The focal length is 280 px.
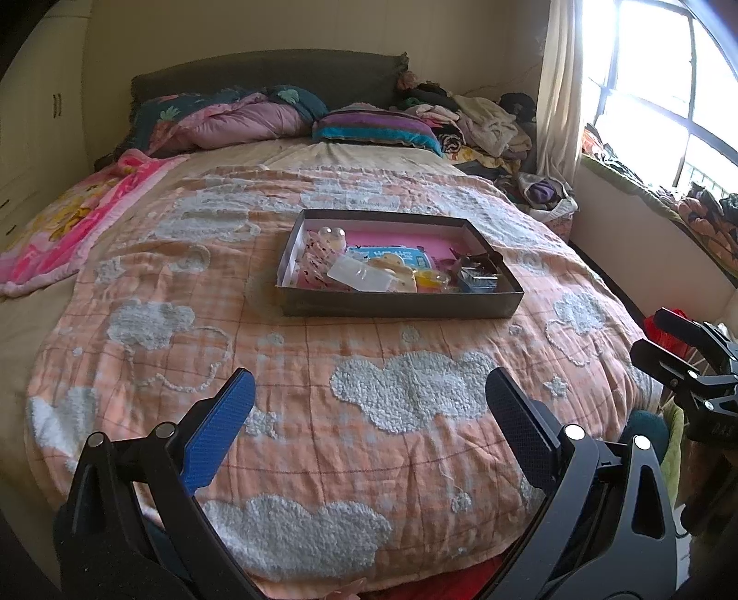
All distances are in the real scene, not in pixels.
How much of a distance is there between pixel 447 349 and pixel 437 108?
1.734m

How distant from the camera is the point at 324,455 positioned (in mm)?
204

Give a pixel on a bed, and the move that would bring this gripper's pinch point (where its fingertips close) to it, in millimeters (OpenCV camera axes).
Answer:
(323,462), offset (-36, 102, 70)

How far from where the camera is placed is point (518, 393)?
0.086m

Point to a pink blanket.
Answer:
(69,217)

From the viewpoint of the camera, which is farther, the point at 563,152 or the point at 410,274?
the point at 563,152

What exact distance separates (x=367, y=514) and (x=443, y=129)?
73.03 inches

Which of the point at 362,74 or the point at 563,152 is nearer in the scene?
the point at 563,152

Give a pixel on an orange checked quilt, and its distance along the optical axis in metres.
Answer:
(406, 443), 0.220 metres

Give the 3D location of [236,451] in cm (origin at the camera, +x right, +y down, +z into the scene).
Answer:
(-11.0, 13.1, 19.2)

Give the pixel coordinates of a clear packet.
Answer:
[360,277]

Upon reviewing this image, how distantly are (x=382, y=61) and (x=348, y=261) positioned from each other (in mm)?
2142

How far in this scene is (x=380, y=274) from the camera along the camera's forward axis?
1.100ft

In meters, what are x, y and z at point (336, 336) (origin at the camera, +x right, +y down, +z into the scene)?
(-0.034, 0.045, 0.297)

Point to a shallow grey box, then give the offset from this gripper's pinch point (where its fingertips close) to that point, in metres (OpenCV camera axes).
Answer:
[397, 307], offset (0.033, -0.020, 0.186)

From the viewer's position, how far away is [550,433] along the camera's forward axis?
0.210ft

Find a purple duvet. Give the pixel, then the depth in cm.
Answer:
[245,125], 106.6 cm

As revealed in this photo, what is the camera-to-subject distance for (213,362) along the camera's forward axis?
248mm

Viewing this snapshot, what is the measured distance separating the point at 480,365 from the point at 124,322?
44.1 cm

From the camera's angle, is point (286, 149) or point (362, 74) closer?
point (286, 149)

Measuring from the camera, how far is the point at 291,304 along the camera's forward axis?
12.03 inches

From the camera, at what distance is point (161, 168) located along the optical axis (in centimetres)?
78.6

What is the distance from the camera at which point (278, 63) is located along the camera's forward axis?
1.463 m
